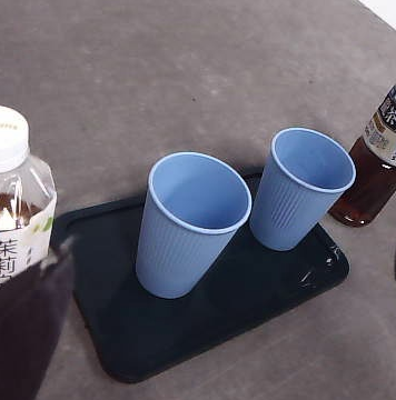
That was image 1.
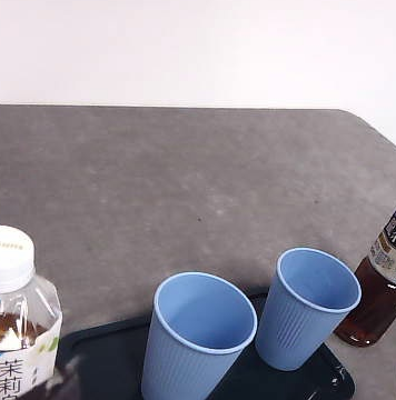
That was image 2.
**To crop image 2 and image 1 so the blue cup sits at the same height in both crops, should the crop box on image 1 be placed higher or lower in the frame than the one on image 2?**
Higher.

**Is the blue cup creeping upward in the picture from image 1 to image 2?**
No.

